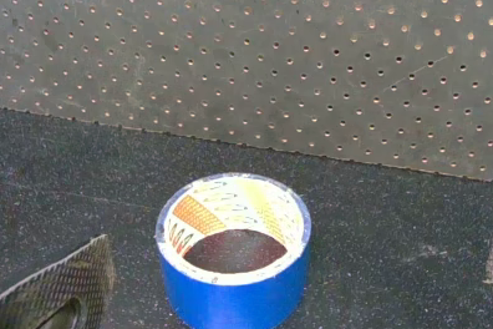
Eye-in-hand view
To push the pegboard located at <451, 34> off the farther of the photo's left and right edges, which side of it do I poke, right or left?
right
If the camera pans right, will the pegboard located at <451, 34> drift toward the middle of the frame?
yes
